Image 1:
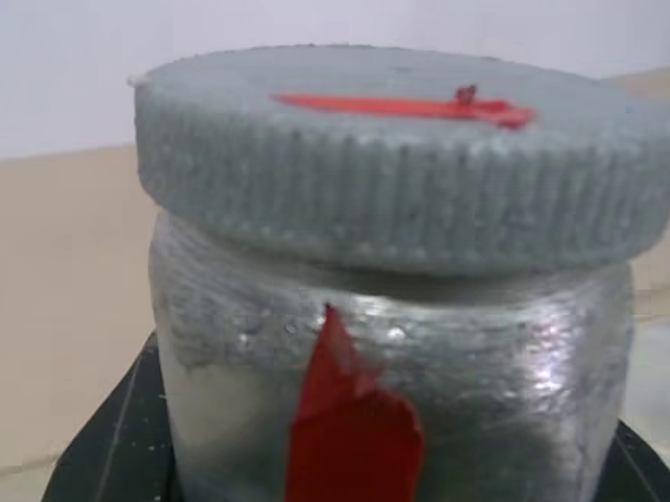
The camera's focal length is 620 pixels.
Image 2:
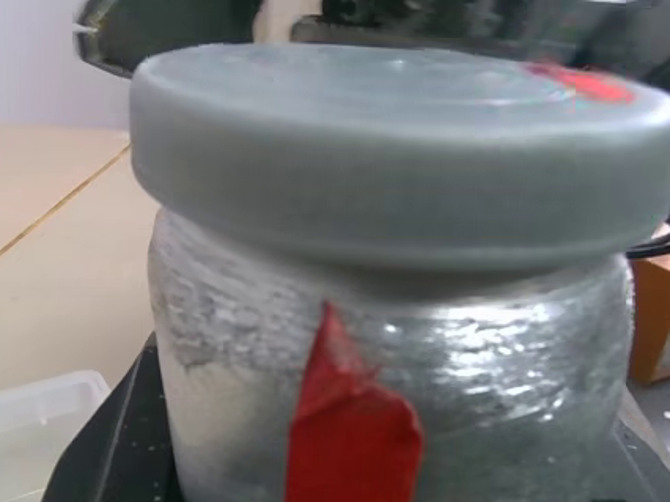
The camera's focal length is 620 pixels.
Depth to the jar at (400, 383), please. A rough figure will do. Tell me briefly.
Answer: Depth: 2 inches.
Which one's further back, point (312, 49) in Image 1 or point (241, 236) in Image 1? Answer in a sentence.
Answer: That would be point (312, 49) in Image 1.
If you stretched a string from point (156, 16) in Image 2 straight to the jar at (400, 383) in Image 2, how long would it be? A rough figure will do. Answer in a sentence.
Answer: I get 3 inches.
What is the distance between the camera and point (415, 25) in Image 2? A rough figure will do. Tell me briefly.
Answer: 5 inches.
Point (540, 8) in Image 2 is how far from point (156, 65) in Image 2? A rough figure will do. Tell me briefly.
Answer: Just about 3 inches.
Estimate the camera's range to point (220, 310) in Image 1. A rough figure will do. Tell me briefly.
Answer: Depth: 2 inches.
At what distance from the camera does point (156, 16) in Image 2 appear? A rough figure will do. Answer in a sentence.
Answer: It's about 4 inches away.
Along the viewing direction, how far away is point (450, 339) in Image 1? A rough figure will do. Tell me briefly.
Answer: 2 inches or so.
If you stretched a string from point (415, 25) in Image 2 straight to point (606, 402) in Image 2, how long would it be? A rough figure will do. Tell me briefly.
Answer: Estimated: 3 inches.
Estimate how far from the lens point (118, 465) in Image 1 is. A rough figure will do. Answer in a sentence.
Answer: Its depth is about 2 inches.
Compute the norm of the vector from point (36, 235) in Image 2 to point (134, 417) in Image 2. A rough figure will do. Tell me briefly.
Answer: Estimated: 16 inches.
